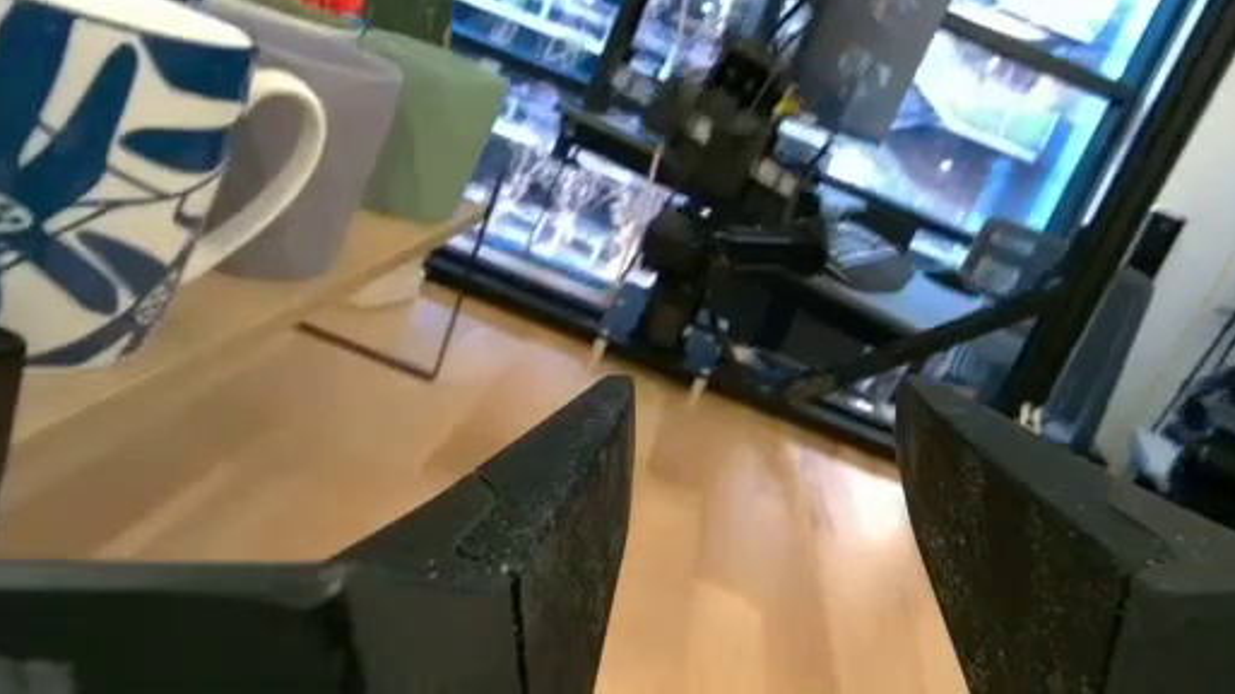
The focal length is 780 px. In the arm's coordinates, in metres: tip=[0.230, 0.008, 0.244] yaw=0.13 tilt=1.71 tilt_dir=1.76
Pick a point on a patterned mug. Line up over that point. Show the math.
Patterned mug: pixel (58, 189)
Going straight down, the gripper lands: below the picture
Error right in the picture ≈ -0.169 m
Error up in the picture ≈ 0.095 m
Picture right, in the arm's axes = (cos(yaw), sin(yaw)) = (cos(0.13), sin(0.13)) = (0.992, 0.130)
Picture up, in the arm's axes = (-sin(yaw), cos(yaw)) = (-0.130, 0.992)
Move = error right × picture right + error up × picture up = -0.169 × (0.992, 0.130) + 0.095 × (-0.130, 0.992) = (-0.180, 0.072) m
Target = tip + move = (0.230, 0.008) + (-0.180, 0.072) = (0.050, 0.080) m
Distance to move = √((-0.180)² + 0.072²) = 0.194 m
Lined up to begin with (within 0.02 m)? 0.194 ≥ 0.02, so no
